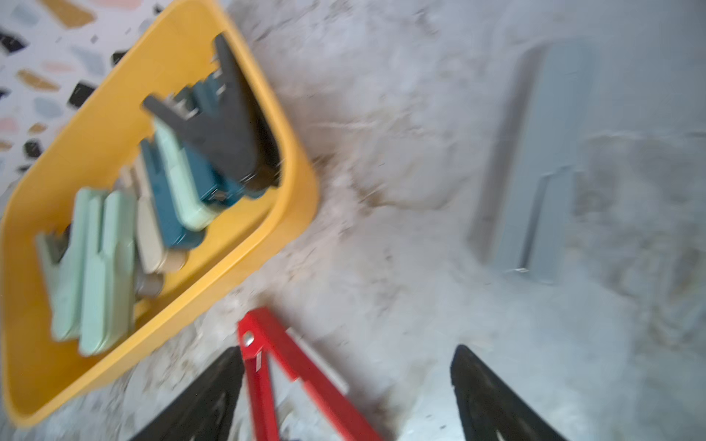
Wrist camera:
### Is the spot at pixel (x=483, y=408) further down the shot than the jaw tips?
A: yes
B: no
A

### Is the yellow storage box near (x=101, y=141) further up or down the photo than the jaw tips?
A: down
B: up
B

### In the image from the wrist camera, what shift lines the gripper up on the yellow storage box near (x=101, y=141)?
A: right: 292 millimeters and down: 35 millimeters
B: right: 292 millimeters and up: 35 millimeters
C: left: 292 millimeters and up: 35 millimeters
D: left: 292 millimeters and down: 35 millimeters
C

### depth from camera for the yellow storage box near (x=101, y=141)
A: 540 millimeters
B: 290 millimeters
B

